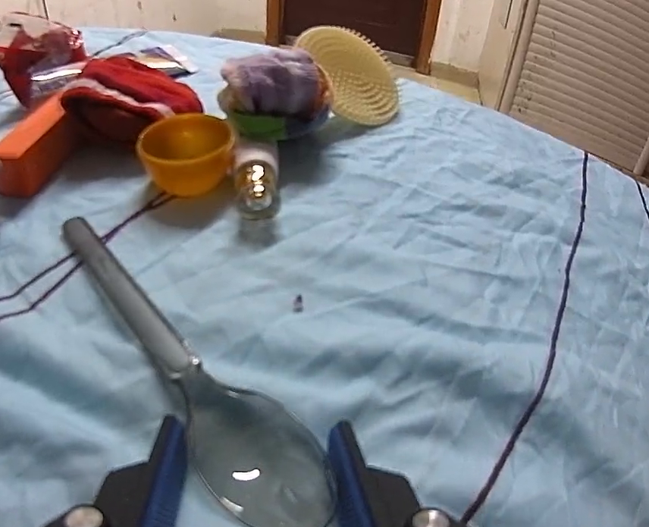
Q1. Tell me how far it is between the point at <475, 302> and point <155, 320>. Reply in plain English.
A1. About 11.5 centimeters.

Q2. which one closer to camera, point <210, 131> or point <155, 320>? Reply in plain English.
A2. I'd say point <155, 320>.

Q3. Need depth of the point at <475, 302> from the camera. Reply in plain English.
A3. Estimated at 17.0 centimeters.

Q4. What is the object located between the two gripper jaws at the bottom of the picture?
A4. It is the bowl of a large spoon.

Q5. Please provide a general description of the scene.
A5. The image shows a surface covered with a wrinkled light blue cloth, on which dark lines are visible. Several colorful items are gathered toward the upper left, and a gripper is visible at the bottom edge. A wall and a brown door with a wooden frame appear in the background.

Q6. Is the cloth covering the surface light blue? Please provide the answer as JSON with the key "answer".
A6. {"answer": "yes"}

Q7. At what distance from the camera does point <193, 455> appear? Reply in plain English.
A7. 11.1 centimeters or so.

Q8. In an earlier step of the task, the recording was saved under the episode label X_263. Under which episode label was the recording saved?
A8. Episode label X_263.

